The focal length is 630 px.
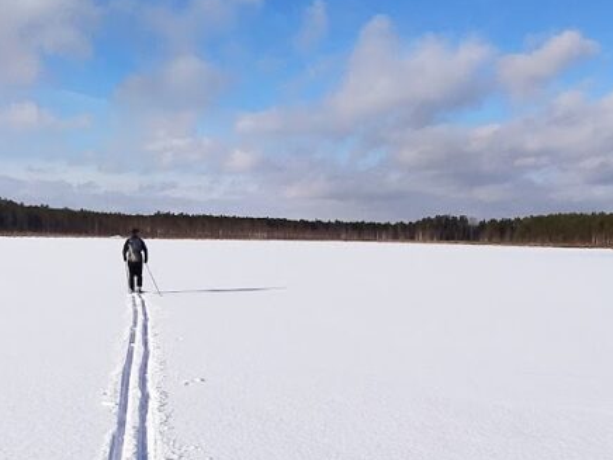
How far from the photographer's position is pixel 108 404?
614 centimetres

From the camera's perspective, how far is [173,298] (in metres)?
16.2

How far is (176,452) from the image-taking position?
477cm

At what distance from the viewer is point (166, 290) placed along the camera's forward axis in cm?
1870
